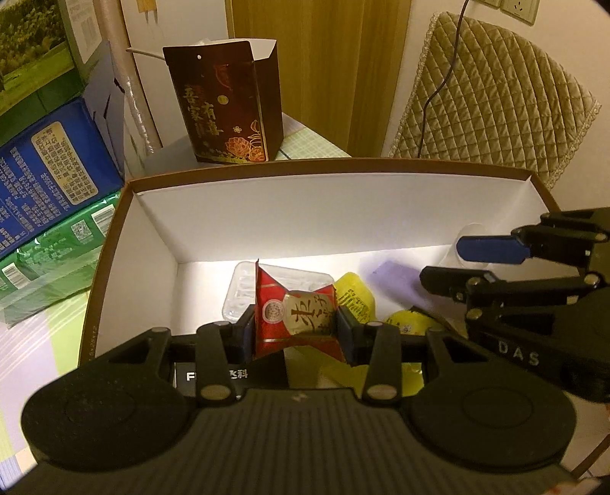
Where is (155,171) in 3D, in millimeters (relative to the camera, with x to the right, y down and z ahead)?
(-203, -101, 355)

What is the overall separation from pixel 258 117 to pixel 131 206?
0.550 ft

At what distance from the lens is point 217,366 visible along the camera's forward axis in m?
0.071

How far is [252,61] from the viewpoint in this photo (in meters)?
0.223

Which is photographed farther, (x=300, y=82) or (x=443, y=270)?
(x=300, y=82)

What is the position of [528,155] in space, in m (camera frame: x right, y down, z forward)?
(0.514, -0.195, 0.456)

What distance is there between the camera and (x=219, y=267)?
0.271 metres

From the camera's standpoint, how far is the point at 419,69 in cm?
56.2

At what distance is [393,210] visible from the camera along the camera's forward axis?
0.228m

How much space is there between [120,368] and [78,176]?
0.184 m

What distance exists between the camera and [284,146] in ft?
1.243

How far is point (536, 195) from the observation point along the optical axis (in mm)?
189

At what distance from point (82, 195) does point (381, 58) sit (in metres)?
0.705

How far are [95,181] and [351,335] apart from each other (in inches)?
8.48

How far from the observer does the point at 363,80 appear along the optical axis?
1.976 feet

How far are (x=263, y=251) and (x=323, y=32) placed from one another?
440mm

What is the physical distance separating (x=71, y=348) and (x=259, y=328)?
25.0 centimetres

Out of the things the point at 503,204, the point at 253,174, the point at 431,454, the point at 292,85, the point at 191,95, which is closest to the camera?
the point at 431,454

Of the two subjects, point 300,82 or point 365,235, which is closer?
point 365,235

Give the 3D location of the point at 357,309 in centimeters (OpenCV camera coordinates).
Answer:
(4.5, 5.2, 21.2)

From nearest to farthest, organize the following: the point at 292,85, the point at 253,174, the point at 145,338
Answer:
the point at 145,338, the point at 253,174, the point at 292,85

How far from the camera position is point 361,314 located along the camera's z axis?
0.210 meters

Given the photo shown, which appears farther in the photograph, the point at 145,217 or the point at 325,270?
the point at 325,270
